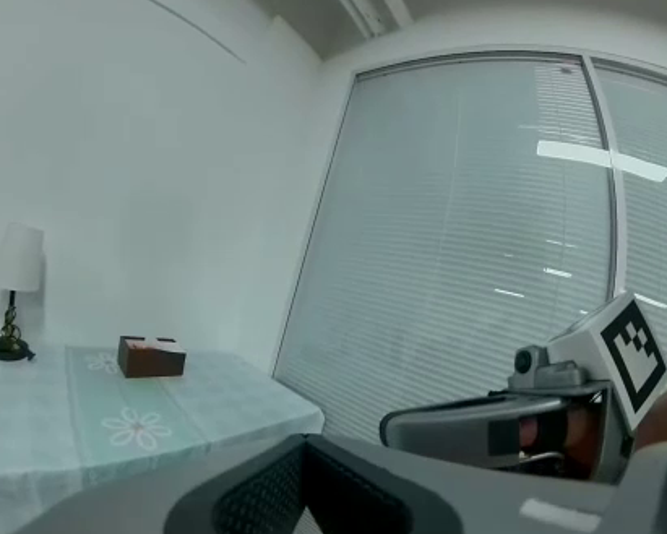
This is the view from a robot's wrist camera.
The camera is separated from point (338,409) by 0.78 m.
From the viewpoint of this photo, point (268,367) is 0.99 m away.
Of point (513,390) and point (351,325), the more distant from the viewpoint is point (351,325).
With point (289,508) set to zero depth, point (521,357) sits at 0.09 m.
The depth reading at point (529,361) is 0.14 m.
